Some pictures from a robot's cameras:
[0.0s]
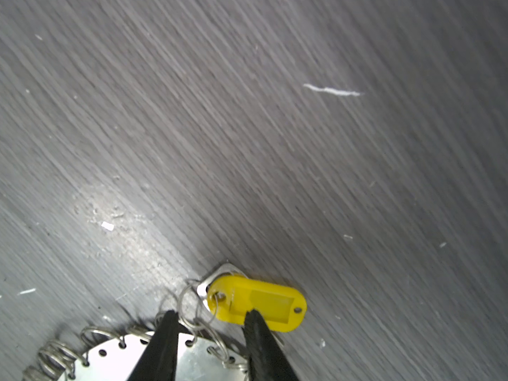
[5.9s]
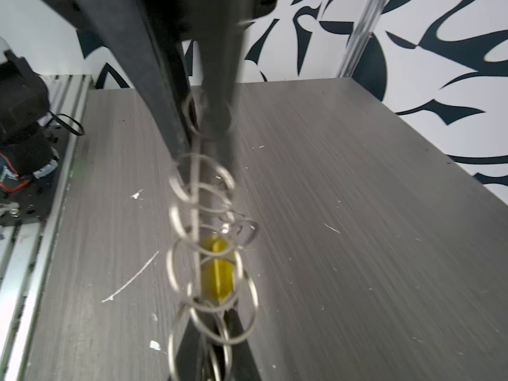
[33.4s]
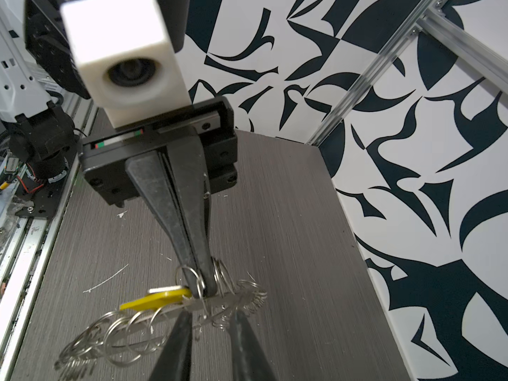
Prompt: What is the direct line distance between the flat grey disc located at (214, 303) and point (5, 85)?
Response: My estimate is 0.399 m.

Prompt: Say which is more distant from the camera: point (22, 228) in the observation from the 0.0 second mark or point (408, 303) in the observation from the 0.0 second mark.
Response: Point (408, 303) in the observation from the 0.0 second mark, it's more distant.

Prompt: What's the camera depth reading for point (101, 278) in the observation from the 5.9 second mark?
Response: Estimated at 0.251 m.

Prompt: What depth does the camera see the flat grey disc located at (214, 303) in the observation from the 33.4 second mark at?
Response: The camera is 0.120 m from the flat grey disc located at (214, 303) in the observation from the 33.4 second mark.

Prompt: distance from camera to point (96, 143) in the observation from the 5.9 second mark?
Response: About 0.383 m.

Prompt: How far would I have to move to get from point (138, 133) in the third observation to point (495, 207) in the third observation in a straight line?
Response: I get 0.634 m.

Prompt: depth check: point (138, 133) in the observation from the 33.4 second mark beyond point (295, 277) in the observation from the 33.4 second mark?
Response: No

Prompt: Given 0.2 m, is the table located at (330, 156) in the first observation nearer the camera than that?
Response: Yes

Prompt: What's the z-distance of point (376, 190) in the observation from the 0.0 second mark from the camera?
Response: Its depth is about 0.117 m.

